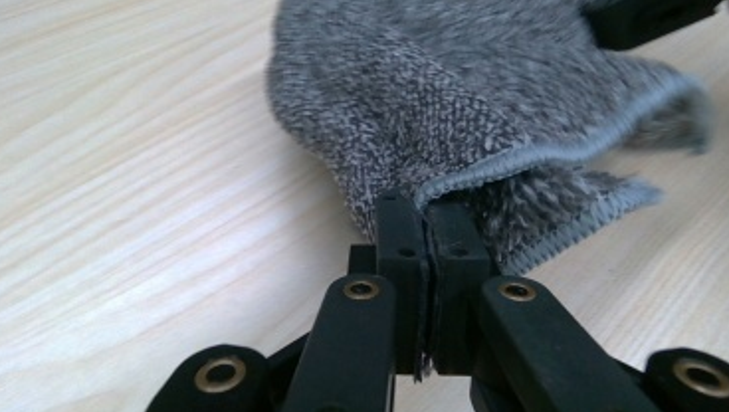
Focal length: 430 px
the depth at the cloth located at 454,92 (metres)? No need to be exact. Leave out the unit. 0.11
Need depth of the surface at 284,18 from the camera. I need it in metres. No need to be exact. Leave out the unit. 0.15
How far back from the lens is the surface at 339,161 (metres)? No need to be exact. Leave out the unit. 0.11
